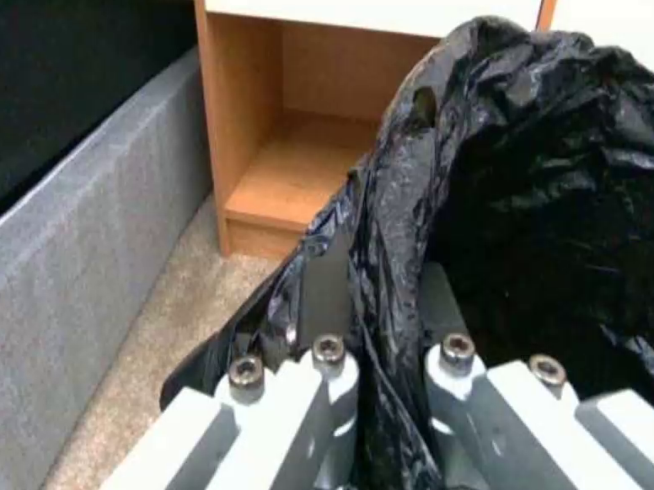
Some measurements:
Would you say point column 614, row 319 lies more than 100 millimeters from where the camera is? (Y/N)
Y
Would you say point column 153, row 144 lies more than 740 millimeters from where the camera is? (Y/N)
N
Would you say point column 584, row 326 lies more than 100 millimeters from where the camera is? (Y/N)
Y
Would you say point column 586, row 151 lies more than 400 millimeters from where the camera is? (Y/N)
N
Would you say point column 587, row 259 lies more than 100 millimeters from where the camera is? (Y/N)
Y
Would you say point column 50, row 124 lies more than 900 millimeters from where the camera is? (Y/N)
N
